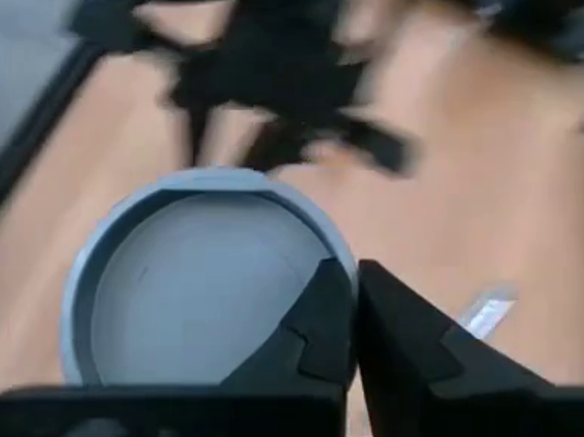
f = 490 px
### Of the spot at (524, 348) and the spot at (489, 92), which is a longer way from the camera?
the spot at (489, 92)

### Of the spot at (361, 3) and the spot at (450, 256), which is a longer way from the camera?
the spot at (361, 3)

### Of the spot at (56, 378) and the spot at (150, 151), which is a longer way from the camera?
the spot at (150, 151)

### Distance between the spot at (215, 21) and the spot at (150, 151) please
around 13.7 cm

